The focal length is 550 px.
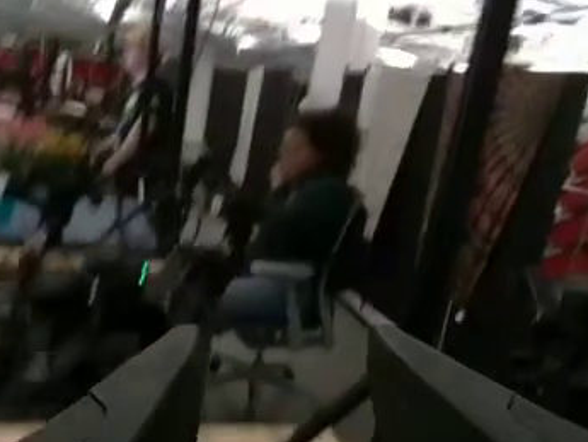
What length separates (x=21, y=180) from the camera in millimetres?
1568

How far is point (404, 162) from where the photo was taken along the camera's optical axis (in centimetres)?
343.5

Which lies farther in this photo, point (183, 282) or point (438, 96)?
point (438, 96)

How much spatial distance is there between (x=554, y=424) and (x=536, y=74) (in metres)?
3.177

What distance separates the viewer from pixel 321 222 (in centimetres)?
224.0

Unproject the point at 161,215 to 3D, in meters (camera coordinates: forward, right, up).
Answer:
(2.246, -0.551, 0.021)

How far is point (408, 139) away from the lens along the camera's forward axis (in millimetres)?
3495

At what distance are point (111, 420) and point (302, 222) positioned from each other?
2.163 meters

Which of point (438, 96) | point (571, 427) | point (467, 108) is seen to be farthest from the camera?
point (438, 96)

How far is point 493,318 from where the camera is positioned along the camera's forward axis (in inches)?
115.83

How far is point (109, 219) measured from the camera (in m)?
2.122

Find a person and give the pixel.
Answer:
(297, 227)

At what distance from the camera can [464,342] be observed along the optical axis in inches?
121.95

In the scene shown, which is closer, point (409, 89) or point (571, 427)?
point (571, 427)

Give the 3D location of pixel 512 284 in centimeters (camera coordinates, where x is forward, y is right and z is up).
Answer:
(288.8, 109.4, -32.3)

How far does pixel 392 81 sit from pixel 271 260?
1.931 meters

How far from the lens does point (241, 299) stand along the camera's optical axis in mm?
2105

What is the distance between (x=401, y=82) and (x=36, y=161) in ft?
7.980
